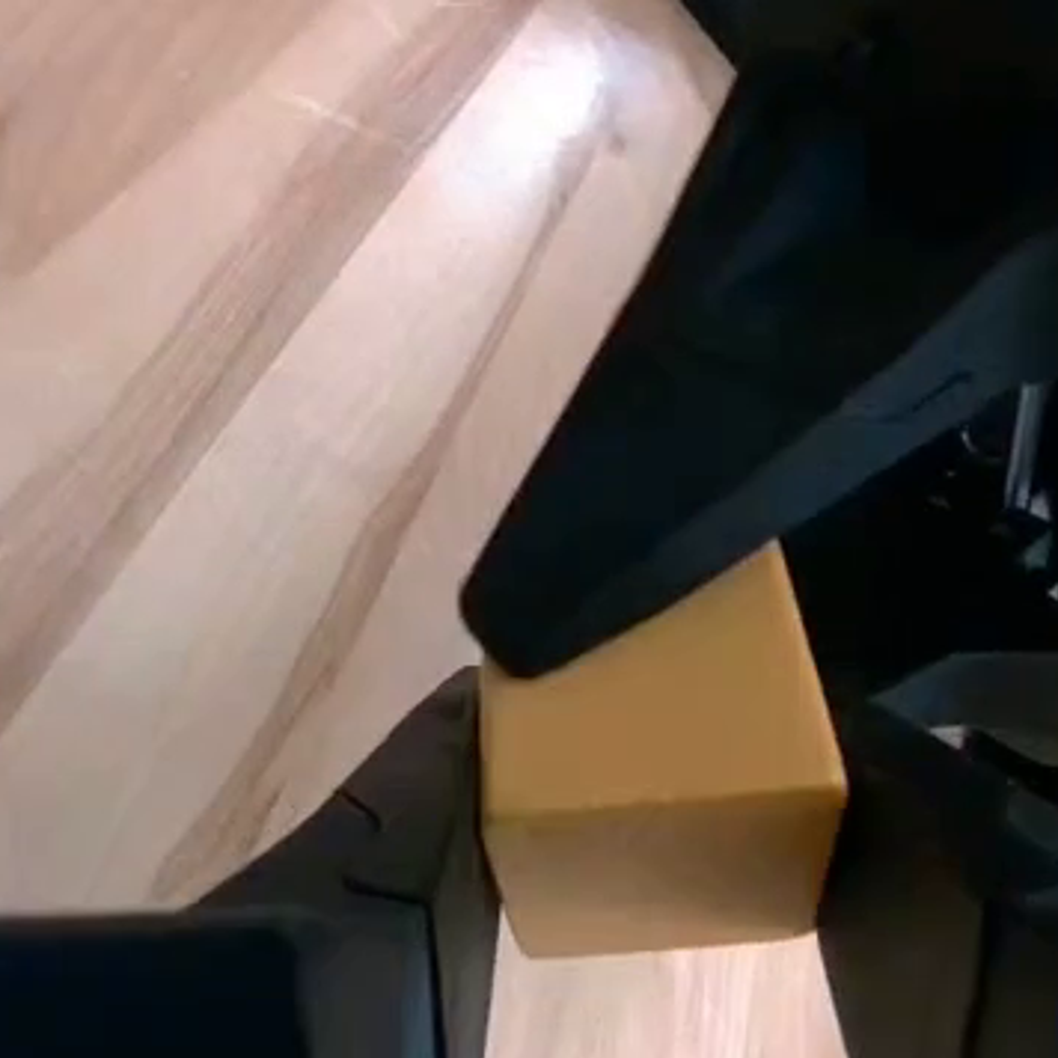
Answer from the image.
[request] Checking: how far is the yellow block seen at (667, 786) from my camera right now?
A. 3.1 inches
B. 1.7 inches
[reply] A.
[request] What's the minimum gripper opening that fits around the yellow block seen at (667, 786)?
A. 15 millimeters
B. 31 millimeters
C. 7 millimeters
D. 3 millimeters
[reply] B.
